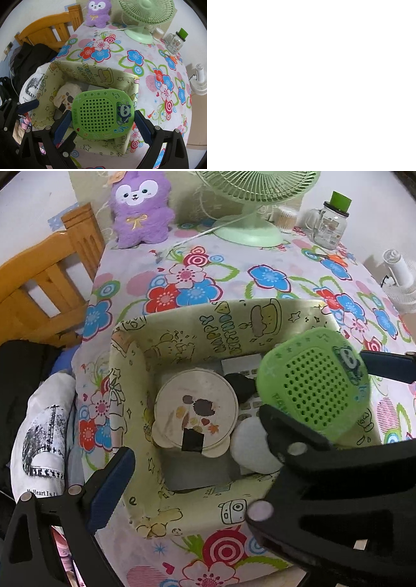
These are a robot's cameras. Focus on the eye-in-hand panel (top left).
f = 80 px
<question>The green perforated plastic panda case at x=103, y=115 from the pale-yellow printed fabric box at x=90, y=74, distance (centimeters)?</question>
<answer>Straight line: 9.9 centimeters.</answer>
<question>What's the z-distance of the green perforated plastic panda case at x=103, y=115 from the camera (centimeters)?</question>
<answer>10.6 centimeters, roughly.</answer>
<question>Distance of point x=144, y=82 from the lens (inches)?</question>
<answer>9.6 inches or so.</answer>
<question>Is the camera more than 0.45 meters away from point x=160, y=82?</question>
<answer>no</answer>
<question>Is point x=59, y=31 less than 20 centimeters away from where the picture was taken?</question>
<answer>no</answer>
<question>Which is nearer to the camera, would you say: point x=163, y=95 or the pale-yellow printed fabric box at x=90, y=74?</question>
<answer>It looks like the pale-yellow printed fabric box at x=90, y=74 is nearer.</answer>
